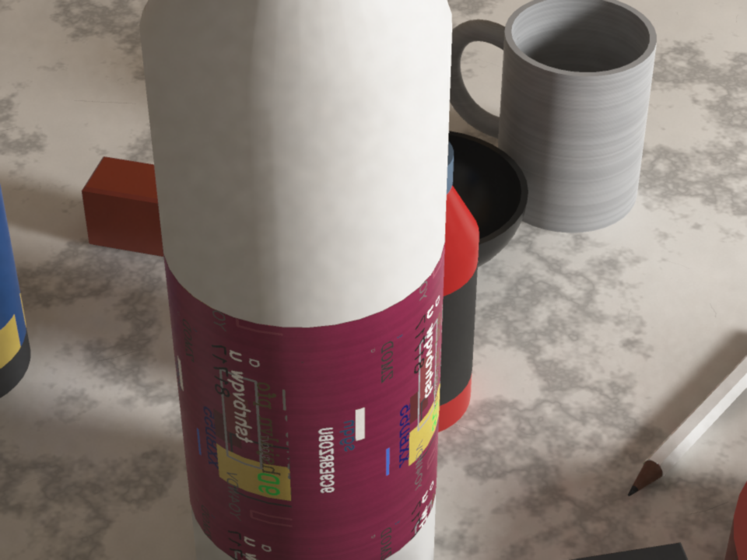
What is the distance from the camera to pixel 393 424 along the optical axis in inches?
21.14

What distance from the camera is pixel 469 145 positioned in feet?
2.53

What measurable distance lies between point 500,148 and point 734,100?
14.8 centimetres

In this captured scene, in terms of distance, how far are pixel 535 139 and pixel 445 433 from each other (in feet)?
0.48

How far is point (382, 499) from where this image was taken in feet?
1.82

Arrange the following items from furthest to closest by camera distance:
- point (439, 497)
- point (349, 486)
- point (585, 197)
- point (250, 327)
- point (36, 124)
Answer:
1. point (36, 124)
2. point (585, 197)
3. point (439, 497)
4. point (349, 486)
5. point (250, 327)

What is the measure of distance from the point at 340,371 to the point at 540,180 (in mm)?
271

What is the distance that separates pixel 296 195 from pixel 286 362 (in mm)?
63

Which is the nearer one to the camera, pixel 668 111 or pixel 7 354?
pixel 7 354

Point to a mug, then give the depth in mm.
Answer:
(566,111), 729 mm

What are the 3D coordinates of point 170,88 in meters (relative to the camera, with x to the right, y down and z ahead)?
(-0.055, -0.052, 0.459)

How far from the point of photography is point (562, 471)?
662 millimetres

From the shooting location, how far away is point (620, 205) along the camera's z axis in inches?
30.41

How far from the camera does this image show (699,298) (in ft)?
2.42

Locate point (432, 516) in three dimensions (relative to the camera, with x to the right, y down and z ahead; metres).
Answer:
(0.021, 0.084, 0.600)

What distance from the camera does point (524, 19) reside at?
2.490ft

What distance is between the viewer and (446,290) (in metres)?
0.63

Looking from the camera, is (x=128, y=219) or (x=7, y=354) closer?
(x=7, y=354)
